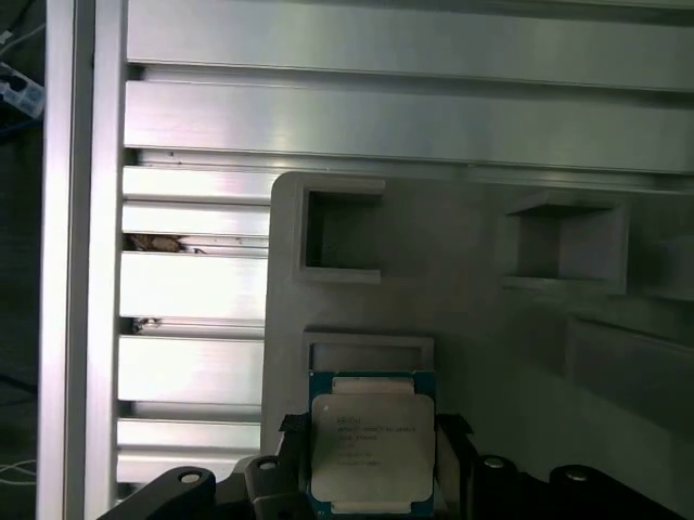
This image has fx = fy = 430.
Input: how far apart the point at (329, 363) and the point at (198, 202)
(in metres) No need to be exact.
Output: Around 0.10 m, point to point.
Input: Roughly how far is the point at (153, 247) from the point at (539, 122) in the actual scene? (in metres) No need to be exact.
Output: I'd say 0.19 m.
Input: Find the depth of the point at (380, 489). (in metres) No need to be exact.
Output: About 0.14 m from the camera.
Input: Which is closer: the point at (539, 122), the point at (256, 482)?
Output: Should be the point at (256, 482).
